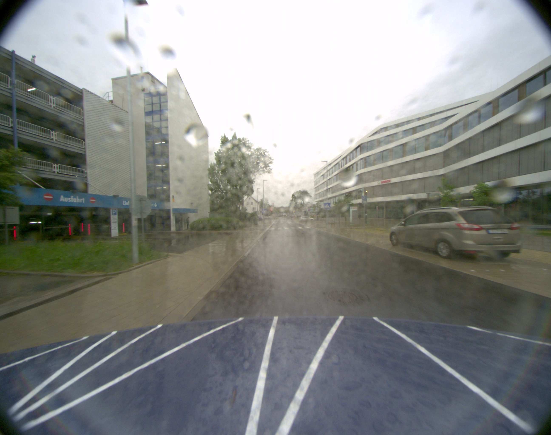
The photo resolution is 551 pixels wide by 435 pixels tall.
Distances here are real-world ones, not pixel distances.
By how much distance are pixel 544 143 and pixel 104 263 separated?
36306 mm

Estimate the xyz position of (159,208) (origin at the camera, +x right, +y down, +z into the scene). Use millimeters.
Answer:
(-13905, -1298, 23032)

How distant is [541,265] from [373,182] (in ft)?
166

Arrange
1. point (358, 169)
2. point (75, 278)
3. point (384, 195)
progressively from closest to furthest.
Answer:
point (75, 278)
point (384, 195)
point (358, 169)

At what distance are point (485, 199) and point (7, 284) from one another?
95.0ft

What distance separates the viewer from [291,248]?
994 centimetres

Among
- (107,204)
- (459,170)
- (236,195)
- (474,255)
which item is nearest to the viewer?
(474,255)

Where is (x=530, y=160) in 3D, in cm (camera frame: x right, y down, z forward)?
(2771, -643, 2113)

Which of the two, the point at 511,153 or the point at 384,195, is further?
the point at 384,195

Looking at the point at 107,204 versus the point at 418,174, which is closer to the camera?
the point at 107,204

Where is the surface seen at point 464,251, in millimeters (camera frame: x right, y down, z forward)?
(5454, 933, 5619)

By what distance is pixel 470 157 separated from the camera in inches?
1158

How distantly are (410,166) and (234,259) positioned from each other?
1902 inches

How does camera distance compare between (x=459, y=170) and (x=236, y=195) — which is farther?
(x=459, y=170)

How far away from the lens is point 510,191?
24683mm

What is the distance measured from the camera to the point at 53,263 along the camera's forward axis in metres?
5.71

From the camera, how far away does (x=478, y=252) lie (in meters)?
5.46

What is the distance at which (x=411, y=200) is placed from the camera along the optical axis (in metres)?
49.3

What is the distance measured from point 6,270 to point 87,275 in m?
2.47

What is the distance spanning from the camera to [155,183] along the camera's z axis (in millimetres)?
24417

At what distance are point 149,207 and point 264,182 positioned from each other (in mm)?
25540

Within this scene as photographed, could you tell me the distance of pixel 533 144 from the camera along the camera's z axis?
20625mm

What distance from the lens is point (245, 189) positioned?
29398 millimetres
